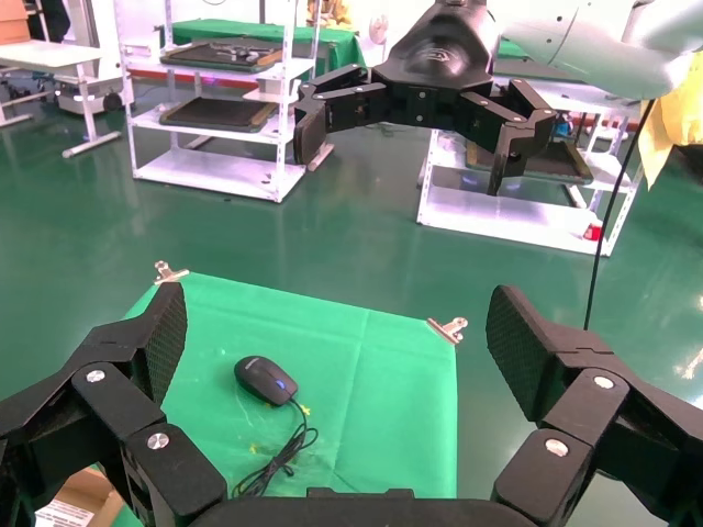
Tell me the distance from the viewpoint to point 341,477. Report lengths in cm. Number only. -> 62.0
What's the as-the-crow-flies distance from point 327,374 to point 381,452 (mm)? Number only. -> 158
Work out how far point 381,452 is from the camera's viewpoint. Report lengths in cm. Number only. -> 66.2
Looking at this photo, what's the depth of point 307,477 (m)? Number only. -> 0.613
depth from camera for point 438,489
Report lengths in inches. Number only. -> 24.8
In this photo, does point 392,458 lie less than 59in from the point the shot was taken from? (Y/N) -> Y
